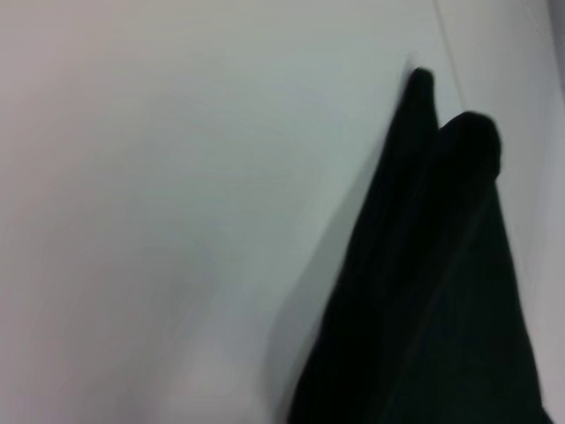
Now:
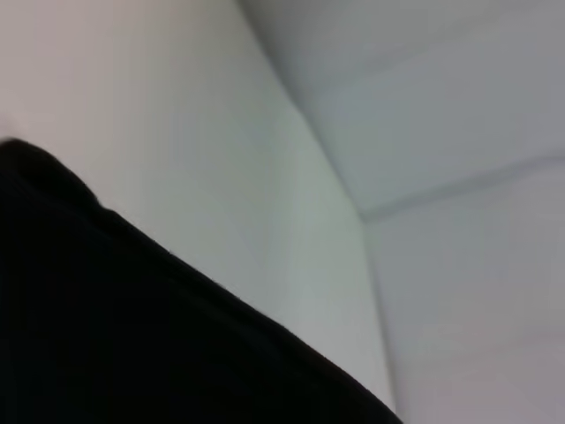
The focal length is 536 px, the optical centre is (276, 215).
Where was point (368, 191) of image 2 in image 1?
out of view
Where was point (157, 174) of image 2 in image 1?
[497, 112]
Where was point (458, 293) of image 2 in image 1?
out of view
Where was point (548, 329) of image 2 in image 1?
out of view
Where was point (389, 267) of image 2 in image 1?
out of view
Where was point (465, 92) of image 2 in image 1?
out of view
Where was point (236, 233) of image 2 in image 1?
[522, 198]
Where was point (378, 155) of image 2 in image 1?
out of view
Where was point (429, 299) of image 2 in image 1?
out of view
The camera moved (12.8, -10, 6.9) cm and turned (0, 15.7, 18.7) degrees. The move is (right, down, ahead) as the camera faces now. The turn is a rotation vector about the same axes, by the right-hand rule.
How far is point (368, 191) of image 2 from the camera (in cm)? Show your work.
Same point in image 1: out of view, so can't triangulate
Estimated depth ≈ 117.1 cm
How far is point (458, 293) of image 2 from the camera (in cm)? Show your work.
Same point in image 1: out of view, so can't triangulate
Estimated depth ≈ 102.2 cm
